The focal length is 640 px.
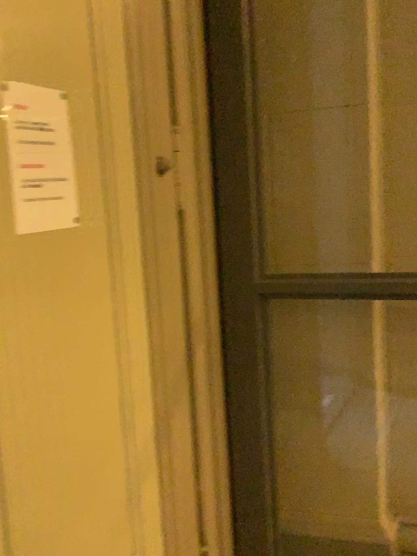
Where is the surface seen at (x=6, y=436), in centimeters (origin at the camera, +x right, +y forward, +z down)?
(-40, 126, 32)

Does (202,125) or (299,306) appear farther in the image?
(299,306)

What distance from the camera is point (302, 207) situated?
85.0 inches

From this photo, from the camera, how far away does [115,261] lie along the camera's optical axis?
5.34ft

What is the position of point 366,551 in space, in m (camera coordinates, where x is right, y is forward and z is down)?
(0.55, 2.25, 0.95)

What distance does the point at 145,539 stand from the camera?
5.82 feet

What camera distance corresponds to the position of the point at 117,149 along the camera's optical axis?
163cm

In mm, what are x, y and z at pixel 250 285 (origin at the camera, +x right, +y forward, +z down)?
(139, 2109, 26)

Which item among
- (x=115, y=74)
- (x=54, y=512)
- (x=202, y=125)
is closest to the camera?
(x=54, y=512)

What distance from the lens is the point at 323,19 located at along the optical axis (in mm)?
2052

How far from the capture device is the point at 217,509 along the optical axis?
7.10 feet

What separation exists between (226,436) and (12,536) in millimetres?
982

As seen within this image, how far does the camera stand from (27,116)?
132cm

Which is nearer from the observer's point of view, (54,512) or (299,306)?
(54,512)

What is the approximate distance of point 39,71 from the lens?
1366 millimetres

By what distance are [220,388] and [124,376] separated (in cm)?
51

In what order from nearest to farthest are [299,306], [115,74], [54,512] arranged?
1. [54,512]
2. [115,74]
3. [299,306]

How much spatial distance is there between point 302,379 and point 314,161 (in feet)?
2.44

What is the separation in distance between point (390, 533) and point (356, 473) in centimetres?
25

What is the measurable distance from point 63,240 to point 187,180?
2.17 ft

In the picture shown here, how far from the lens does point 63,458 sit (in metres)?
1.44

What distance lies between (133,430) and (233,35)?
3.95 ft

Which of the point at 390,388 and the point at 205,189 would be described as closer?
the point at 205,189
